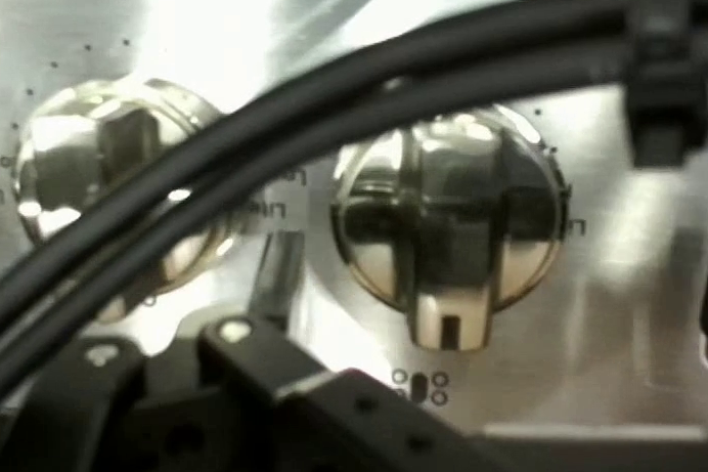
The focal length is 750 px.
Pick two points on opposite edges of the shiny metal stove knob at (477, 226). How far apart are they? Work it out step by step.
Actual size ≈ 4.8 cm
Edges: (350, 268), (568, 197)
Apparent size = √((568 - 350)² + (268 - 197)²) = 229 px
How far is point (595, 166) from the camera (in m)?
0.168
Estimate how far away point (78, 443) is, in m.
0.091
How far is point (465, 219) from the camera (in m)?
0.143
